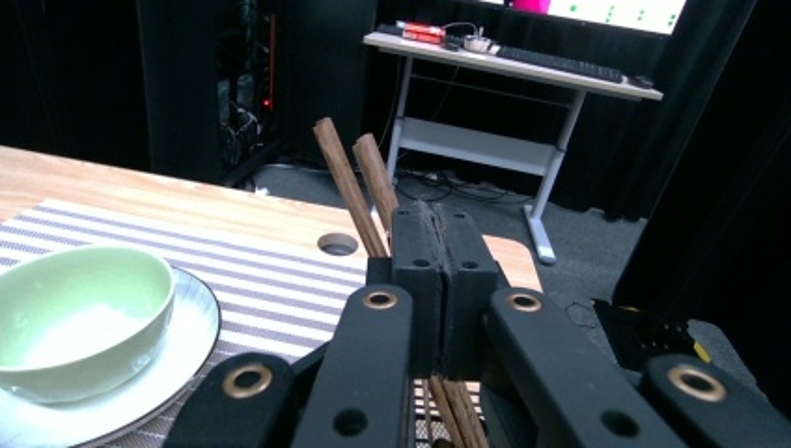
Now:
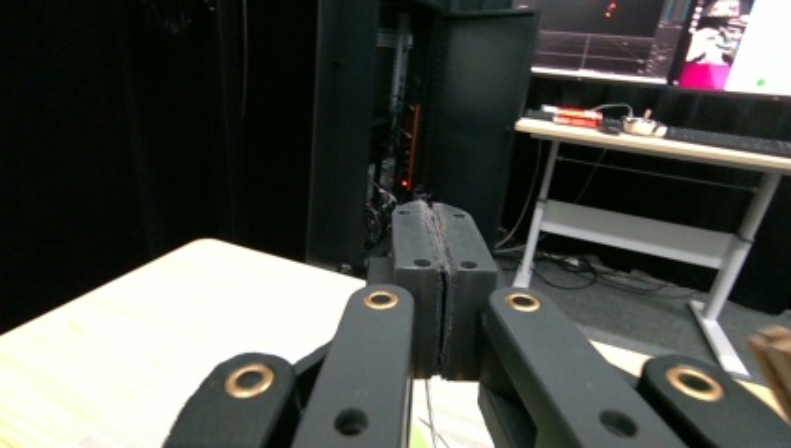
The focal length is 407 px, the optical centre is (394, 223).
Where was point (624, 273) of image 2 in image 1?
[475, 185]
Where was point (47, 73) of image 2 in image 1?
out of view
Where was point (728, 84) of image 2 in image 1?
[550, 8]
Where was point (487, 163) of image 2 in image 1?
[345, 79]
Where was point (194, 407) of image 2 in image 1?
on the gripper
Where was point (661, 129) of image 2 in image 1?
[494, 47]
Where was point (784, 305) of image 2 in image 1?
[588, 204]
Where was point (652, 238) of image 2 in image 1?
[493, 150]
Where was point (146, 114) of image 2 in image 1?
out of view
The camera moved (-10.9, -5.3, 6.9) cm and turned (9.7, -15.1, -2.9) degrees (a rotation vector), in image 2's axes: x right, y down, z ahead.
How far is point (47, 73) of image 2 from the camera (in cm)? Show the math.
Same point in image 1: out of view, so can't triangulate
Depth ≈ 94.5 cm
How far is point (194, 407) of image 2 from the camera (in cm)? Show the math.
Same point in image 1: it moves with the camera, so can't triangulate
Depth ≈ 5.1 cm
